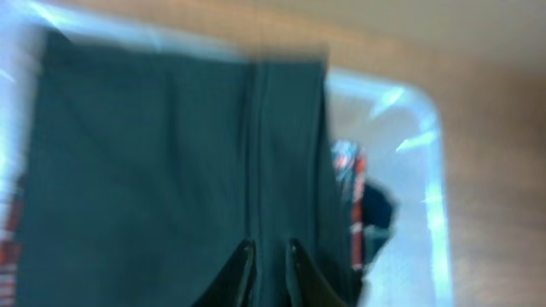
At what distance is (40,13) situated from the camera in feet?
0.881

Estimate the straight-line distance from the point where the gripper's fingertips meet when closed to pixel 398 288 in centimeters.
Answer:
26.9

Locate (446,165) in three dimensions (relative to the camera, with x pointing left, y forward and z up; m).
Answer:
(-0.226, 0.359, -0.015)

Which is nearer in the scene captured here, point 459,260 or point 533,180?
point 459,260

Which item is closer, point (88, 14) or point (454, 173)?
point (88, 14)

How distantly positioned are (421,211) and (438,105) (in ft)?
0.510

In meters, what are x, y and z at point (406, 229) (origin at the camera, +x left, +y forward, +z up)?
(-0.153, 0.319, -0.088)

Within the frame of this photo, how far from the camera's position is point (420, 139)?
0.358m

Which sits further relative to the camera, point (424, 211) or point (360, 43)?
point (360, 43)

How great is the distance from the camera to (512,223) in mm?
364

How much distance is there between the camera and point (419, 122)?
36.5 cm

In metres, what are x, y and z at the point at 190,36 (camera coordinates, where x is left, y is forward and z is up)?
(0.093, 0.309, 0.132)

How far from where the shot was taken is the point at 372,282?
0.292 m

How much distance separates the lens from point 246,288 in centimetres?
6.8

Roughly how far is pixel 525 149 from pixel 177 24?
51.3 cm

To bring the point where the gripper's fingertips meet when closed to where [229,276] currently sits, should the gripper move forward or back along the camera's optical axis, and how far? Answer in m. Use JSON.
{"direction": "back", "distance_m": 0.029}

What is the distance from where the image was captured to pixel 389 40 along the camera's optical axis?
0.388 m

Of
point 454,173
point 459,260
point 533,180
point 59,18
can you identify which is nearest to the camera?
point 59,18

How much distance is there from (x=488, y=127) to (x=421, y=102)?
11.8 centimetres

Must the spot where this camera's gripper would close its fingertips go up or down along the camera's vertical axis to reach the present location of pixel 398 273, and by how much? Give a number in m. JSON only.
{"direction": "down", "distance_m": 0.097}

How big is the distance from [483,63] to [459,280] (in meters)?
0.329

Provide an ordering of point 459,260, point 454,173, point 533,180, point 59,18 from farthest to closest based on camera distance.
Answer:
point 533,180 → point 454,173 → point 459,260 → point 59,18

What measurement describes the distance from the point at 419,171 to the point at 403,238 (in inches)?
3.42

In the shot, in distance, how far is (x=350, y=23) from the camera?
0.359 meters

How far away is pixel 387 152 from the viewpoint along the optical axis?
1.113 feet

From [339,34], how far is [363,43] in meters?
0.036

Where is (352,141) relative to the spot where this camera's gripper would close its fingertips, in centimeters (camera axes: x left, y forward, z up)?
(-9.5, 23.4, 4.8)
